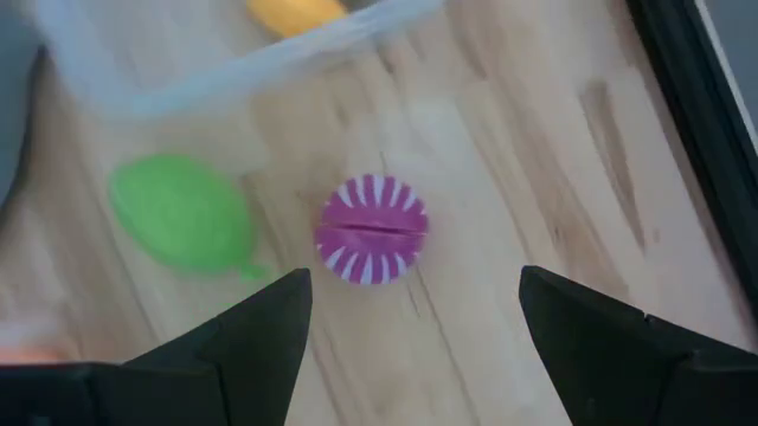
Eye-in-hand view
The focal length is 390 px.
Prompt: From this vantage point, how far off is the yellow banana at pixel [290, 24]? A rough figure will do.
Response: 19 centimetres.

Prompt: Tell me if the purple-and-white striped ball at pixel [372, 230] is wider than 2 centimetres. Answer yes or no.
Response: Yes.

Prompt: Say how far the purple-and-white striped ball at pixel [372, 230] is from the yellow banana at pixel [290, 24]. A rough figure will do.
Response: 11 centimetres.

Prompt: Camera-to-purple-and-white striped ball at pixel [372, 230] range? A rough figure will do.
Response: 18 centimetres.

